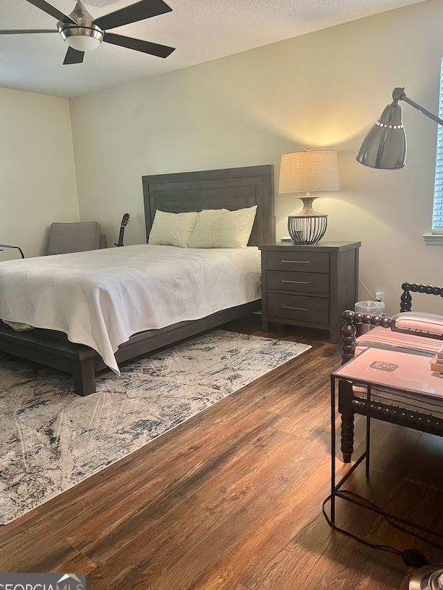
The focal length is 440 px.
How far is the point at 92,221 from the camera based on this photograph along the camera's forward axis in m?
5.81

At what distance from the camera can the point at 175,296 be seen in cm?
312

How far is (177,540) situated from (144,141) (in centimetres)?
449

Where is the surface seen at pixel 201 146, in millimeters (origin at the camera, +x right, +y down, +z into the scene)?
(-210, -1548, 4567)

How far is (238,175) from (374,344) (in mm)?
2730

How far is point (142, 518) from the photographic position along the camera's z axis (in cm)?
157

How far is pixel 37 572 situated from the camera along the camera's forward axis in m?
1.34

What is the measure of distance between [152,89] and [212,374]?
3.48 meters

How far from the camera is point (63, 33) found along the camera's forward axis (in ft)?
7.86

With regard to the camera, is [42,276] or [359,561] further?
[42,276]

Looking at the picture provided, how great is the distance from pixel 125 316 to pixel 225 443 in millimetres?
1087

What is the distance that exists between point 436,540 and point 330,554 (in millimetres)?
347

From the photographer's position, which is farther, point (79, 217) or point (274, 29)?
point (79, 217)

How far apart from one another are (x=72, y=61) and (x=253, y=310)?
2361 millimetres

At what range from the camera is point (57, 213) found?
573 cm

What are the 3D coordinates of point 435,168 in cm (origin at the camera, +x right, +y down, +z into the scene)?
(157, -93, 320)

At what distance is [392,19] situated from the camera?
3238mm

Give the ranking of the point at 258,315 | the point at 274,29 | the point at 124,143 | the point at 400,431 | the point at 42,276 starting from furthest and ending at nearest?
the point at 124,143 > the point at 258,315 > the point at 274,29 > the point at 42,276 > the point at 400,431

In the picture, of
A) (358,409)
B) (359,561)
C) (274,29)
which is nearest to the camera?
(359,561)

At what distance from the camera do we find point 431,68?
3126 mm

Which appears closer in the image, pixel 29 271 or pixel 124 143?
pixel 29 271

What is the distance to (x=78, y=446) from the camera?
204cm

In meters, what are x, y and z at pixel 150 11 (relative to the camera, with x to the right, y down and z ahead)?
(-0.39, -1.54, 2.39)
